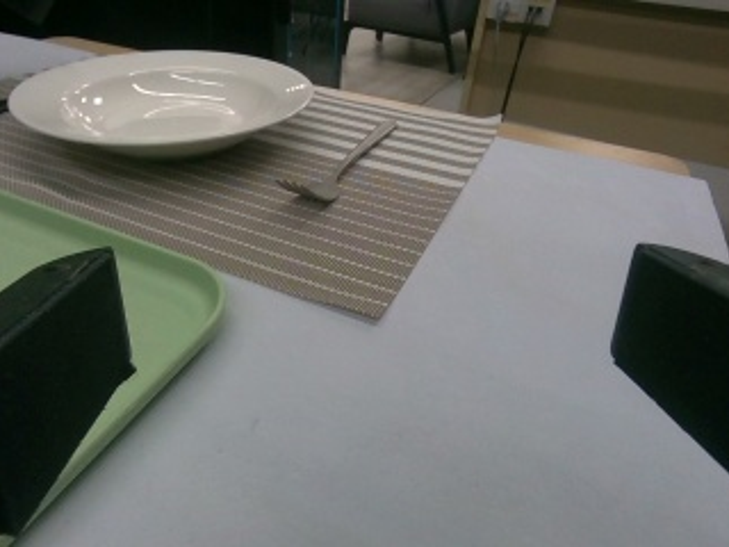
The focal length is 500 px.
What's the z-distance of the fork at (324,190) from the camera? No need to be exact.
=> About 32 cm
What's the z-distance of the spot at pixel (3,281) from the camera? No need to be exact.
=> About 22 cm
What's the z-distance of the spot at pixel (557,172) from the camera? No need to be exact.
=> About 38 cm
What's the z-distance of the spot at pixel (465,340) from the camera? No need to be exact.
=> About 22 cm
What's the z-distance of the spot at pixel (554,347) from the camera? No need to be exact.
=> About 22 cm
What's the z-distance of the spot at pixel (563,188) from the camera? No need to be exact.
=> About 35 cm
